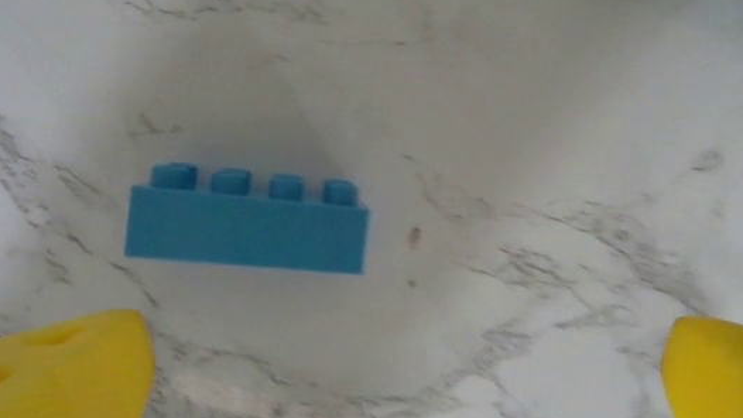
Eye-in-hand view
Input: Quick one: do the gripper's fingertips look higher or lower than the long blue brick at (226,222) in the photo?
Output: lower
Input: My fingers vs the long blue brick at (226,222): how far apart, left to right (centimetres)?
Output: 5 to the left
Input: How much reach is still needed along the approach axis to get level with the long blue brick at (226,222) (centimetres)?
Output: 5
